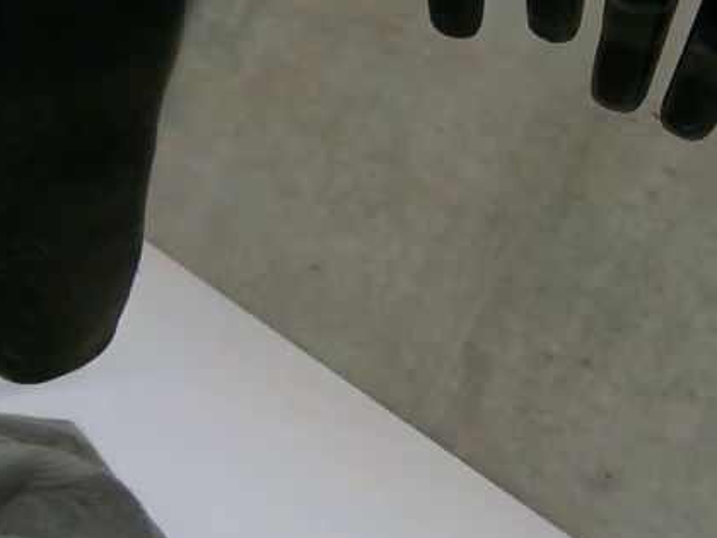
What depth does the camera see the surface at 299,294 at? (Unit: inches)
about 34 inches

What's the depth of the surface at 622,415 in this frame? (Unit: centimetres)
about 66 centimetres

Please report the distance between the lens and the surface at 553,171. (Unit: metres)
about 0.71 metres

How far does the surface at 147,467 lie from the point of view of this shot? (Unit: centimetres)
about 52 centimetres

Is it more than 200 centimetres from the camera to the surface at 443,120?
no

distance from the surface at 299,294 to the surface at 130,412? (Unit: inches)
about 13 inches

